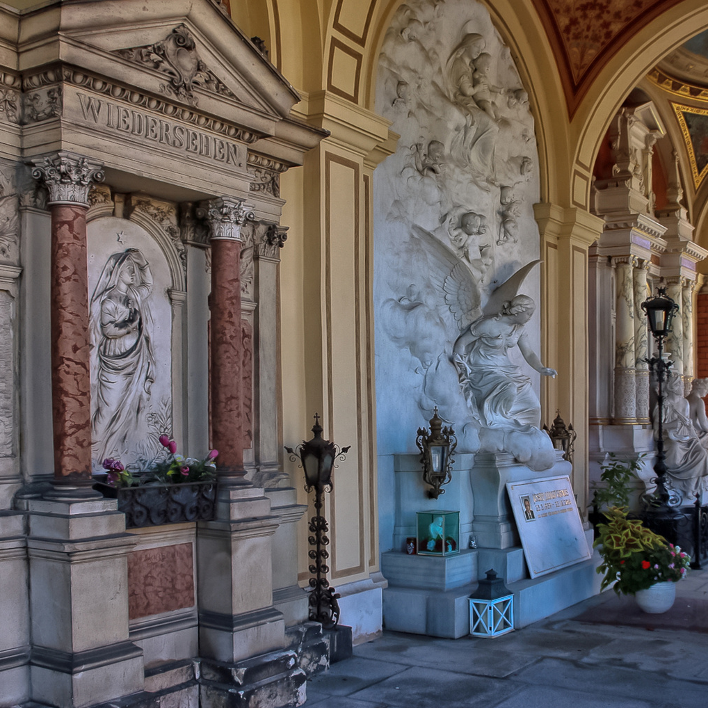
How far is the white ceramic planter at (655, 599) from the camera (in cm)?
775.0
